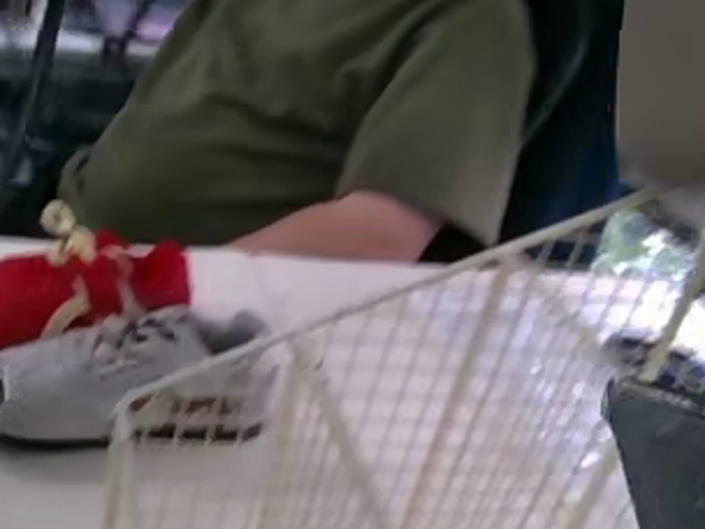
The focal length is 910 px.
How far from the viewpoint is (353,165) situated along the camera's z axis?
0.85 meters

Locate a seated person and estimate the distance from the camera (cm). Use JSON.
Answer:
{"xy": [318, 66], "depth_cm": 89.2}

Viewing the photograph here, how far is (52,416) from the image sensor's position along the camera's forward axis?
42.7cm

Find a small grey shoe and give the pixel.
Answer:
(135, 390)

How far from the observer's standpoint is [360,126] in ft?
2.90

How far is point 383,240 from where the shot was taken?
82.1 cm

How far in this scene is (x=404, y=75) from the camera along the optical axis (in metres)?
0.87

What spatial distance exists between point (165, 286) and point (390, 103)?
0.41 m

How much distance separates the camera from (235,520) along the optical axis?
40.6cm

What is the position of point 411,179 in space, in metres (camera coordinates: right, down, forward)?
(0.051, -0.075, 0.848)

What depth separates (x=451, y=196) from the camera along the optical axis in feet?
2.81

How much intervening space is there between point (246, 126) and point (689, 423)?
2.765ft

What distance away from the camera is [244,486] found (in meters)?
0.43

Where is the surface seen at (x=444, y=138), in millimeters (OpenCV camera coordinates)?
(80, -112, 852)

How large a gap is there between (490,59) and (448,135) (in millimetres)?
82
